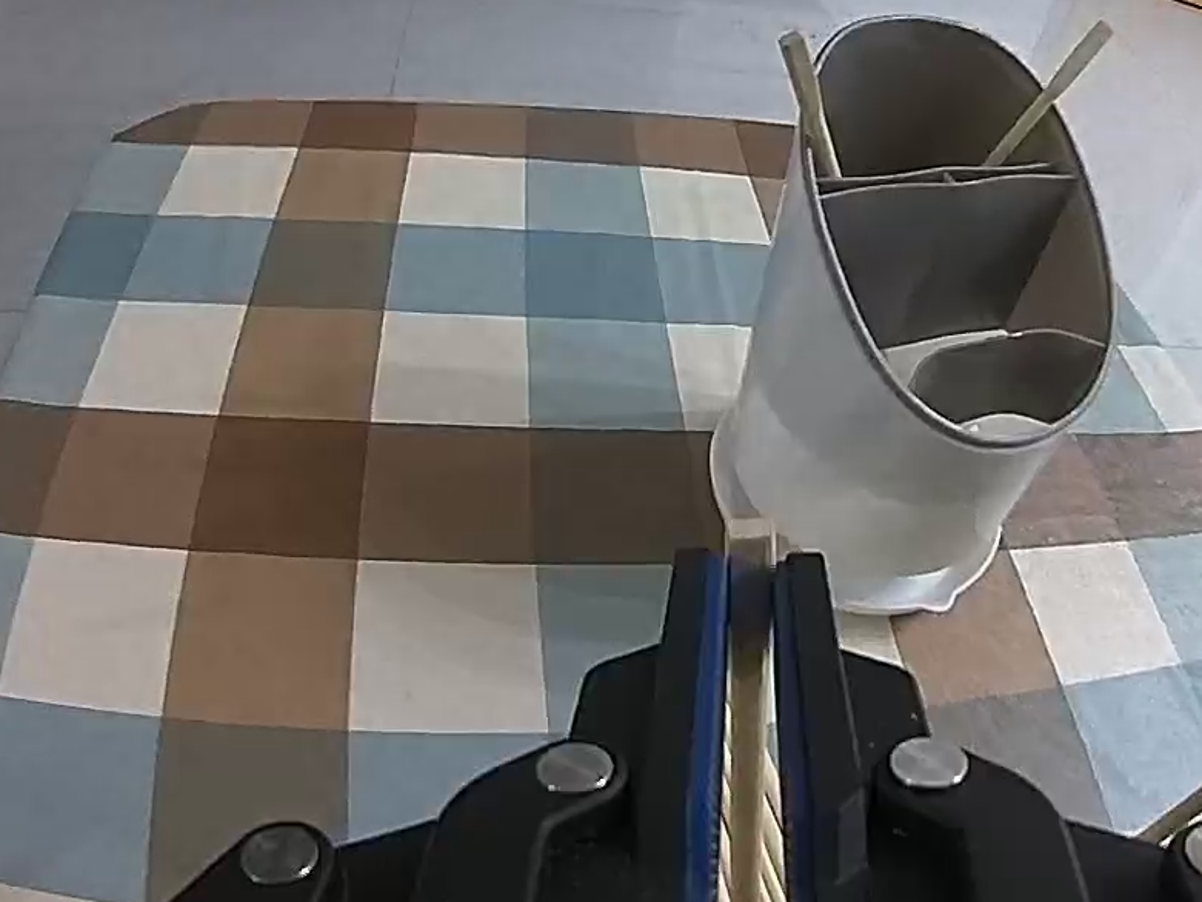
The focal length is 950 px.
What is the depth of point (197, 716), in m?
0.243
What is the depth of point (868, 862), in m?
0.068
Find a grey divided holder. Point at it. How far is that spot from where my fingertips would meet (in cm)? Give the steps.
Where the fingertips would meet: at (739, 598), depth ≈ 13.1 cm
Grey divided holder: at (938, 297), depth ≈ 31.4 cm
Forward = object depth - fingertip depth = 31.4 - 13.1 = 18.3 cm
Right of the fingertips ≈ 6.6 cm
Down from the fingertips ≈ -5.3 cm
Distance = √(forward² + right² + down²) = √(18.3² + 6.6² + (-5.3)²) = 20.2 cm
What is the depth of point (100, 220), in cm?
38.1
